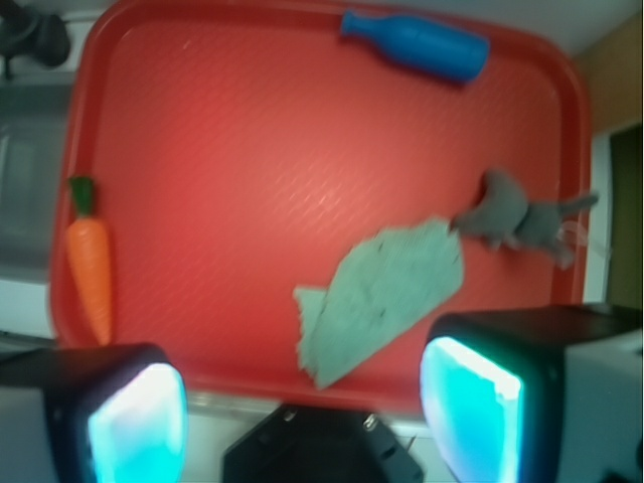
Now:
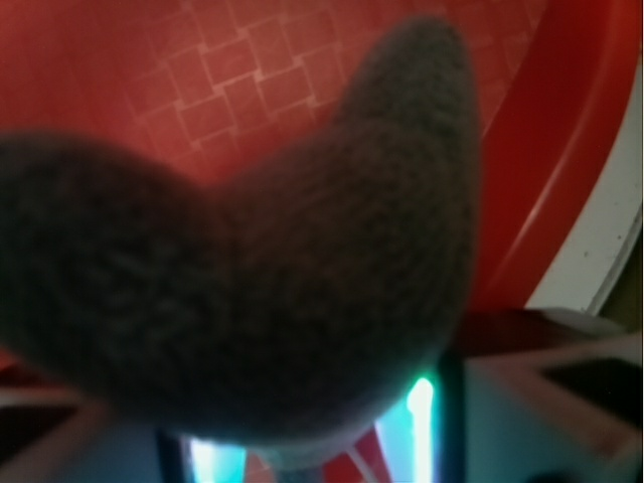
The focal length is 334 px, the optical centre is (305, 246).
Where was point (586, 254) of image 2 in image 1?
[595, 222]
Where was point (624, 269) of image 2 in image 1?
[610, 222]
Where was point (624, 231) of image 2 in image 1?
[603, 211]
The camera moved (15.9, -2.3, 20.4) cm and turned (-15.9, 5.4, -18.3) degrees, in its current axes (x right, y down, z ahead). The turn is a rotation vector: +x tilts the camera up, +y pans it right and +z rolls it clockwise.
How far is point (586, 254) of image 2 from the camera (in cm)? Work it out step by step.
Match in image 1: (595, 222)
Lens distortion: too large to triangulate
Depth by eye ≈ 8.1 cm
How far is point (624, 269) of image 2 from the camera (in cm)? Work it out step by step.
Match in image 1: (610, 222)
Lens distortion: too large to triangulate
Depth by eye ≈ 8.3 cm
